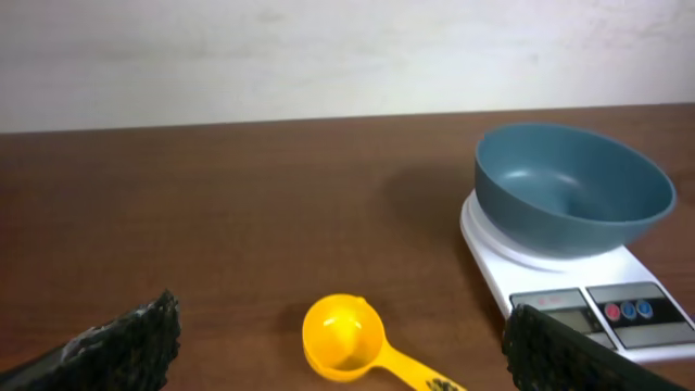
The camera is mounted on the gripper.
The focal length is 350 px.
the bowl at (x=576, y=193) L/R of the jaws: Right
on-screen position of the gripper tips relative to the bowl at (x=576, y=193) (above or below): Below
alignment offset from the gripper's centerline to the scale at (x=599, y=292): 228 millimetres right; 145 millimetres down
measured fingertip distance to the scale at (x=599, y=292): 321 millimetres
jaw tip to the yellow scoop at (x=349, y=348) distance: 218 millimetres
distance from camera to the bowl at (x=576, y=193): 391 millimetres
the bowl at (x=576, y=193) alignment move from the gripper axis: 255 millimetres right; 98 millimetres down
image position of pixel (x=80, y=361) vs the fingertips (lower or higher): Lower
